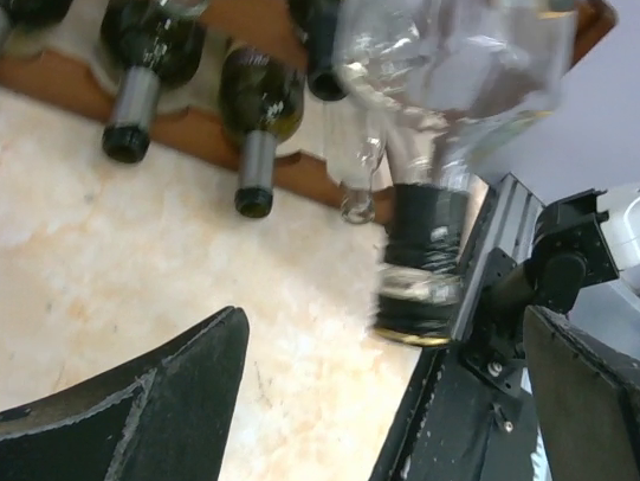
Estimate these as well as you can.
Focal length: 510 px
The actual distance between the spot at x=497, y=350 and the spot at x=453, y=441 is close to 11.4 centimetres.
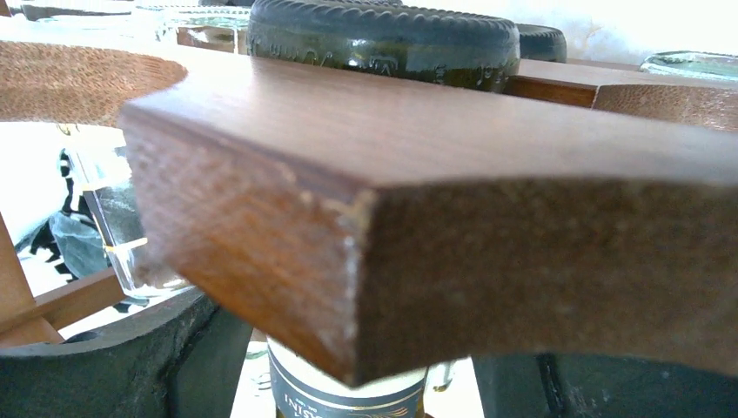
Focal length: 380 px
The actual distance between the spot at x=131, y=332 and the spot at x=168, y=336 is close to 0.7 centimetres.
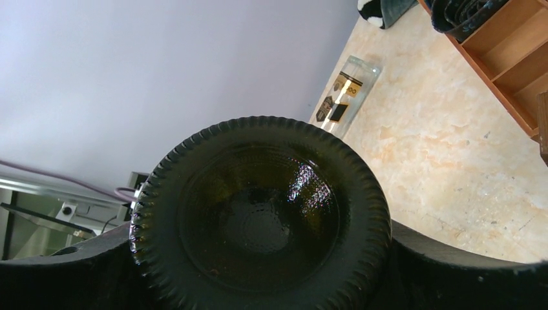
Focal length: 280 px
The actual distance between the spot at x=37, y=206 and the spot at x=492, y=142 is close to 109.8 centimetres.
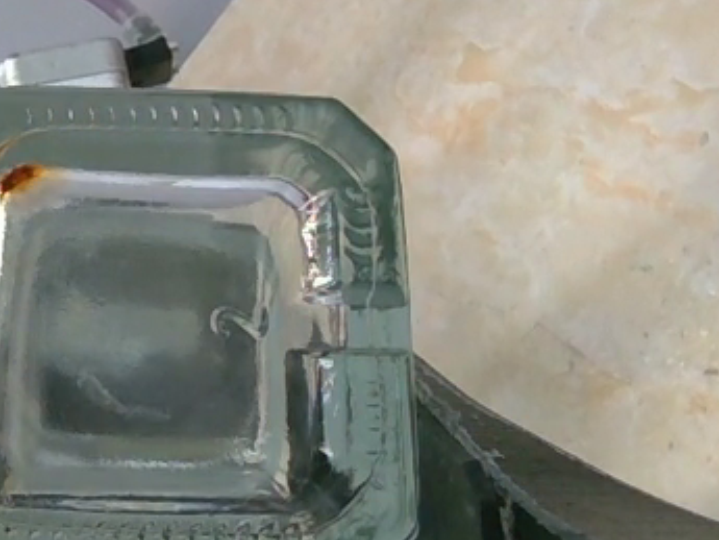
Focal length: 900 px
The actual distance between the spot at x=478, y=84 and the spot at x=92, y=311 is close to 50.3 centimetres.
